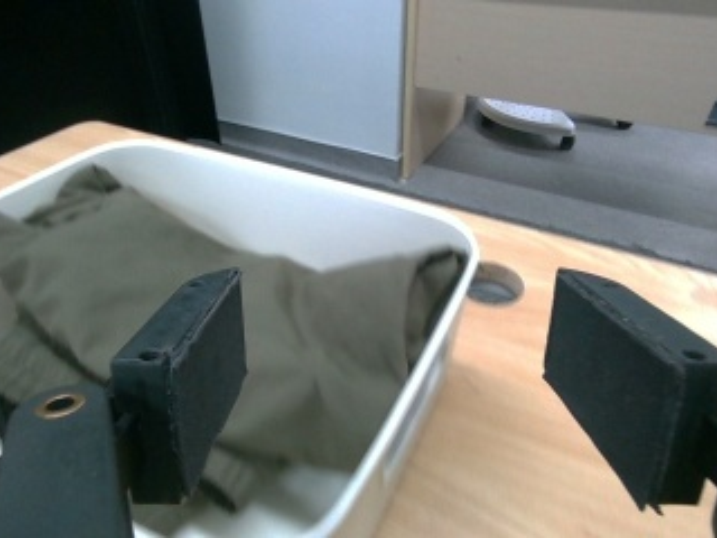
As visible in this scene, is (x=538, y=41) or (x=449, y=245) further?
(x=538, y=41)

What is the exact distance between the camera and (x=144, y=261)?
0.280 m

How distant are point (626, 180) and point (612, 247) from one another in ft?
1.357

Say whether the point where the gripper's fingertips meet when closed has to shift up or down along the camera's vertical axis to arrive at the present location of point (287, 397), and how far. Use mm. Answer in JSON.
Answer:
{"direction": "down", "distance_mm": 52}

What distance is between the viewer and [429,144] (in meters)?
1.773

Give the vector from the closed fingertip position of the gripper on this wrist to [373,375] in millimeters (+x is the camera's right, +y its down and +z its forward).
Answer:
(-1, 45, 125)

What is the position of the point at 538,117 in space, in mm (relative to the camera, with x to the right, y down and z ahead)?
(670, -562, 1806)

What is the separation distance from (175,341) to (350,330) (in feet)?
0.578

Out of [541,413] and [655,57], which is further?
[655,57]

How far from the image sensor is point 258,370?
23.1 centimetres

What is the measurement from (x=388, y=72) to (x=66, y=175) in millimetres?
1312

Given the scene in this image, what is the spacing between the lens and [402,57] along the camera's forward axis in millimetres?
1432

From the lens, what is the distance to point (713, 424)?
66 mm

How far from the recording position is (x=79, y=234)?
10.88 inches

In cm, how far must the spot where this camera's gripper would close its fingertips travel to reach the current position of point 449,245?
15.7

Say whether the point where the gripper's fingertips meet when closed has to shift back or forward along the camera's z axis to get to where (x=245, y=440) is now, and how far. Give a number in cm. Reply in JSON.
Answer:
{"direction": "forward", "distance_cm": 9.6}

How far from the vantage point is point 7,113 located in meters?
1.319

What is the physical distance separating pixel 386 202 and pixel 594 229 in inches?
52.38

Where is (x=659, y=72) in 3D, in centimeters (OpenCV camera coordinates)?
(73.0, -47.5, 117.5)

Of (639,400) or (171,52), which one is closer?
(639,400)

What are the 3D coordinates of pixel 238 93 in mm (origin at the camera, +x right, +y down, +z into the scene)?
(-438, -644, 1772)

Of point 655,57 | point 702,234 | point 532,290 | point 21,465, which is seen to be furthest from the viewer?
point 702,234

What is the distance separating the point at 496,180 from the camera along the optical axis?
1.659 m

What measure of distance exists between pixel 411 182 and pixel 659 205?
2.566ft

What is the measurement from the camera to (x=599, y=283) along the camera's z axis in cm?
9.2

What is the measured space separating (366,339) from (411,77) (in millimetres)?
1388

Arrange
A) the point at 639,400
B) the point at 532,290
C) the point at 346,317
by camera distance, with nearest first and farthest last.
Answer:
the point at 639,400 → the point at 346,317 → the point at 532,290
